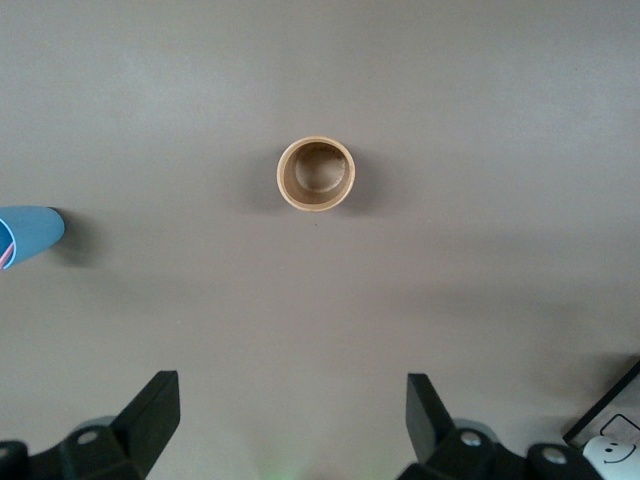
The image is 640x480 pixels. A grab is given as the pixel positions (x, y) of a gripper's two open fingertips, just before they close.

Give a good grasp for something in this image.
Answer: [[316, 201], [319, 134]]

